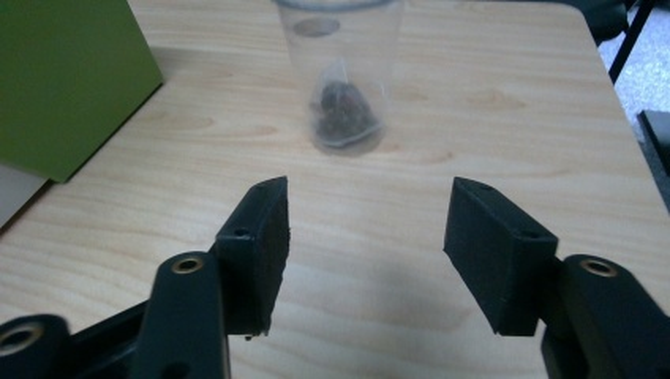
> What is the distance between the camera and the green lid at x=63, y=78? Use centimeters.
Estimated at 20.5 centimeters.
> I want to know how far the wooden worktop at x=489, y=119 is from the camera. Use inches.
Roughly 9.1 inches.
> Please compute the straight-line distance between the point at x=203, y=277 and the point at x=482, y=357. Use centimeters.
~12.0 centimeters
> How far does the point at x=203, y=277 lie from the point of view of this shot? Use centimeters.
The camera is 6.4 centimeters from the point at x=203, y=277.
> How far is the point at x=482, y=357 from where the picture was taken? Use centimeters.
It's about 13.5 centimeters away.
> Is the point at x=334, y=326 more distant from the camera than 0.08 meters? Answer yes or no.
Yes.
